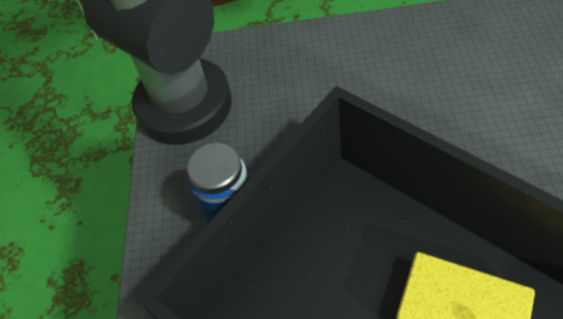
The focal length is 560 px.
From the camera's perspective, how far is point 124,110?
6.441 feet

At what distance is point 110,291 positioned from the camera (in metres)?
1.586

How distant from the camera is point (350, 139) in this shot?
650mm

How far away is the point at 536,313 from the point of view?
568 mm

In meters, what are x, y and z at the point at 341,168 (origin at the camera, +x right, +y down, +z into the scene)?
(0.074, 0.011, 0.687)

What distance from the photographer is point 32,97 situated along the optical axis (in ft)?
6.722

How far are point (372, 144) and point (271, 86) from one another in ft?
0.691

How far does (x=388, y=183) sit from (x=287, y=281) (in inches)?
6.59

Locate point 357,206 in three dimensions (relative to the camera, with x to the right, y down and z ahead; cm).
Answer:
(8.9, 5.5, 65.6)

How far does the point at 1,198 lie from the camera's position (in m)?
1.808

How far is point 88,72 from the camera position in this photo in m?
2.091

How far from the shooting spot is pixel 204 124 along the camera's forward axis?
0.718 meters

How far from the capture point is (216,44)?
0.838 m

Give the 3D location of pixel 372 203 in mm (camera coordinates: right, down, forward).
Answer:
(106, 51, 656)
